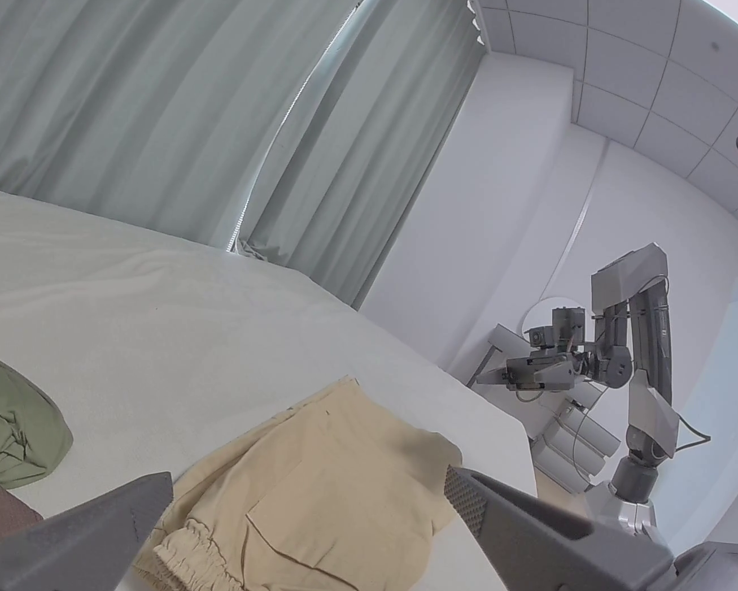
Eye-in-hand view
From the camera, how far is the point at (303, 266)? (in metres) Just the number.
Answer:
1.836
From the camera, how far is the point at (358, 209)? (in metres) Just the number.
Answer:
1.914
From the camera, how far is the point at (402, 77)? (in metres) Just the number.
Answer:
1.626
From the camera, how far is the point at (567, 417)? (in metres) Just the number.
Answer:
2.092
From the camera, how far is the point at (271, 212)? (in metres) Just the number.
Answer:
1.415
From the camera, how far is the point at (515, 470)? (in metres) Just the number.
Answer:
0.627
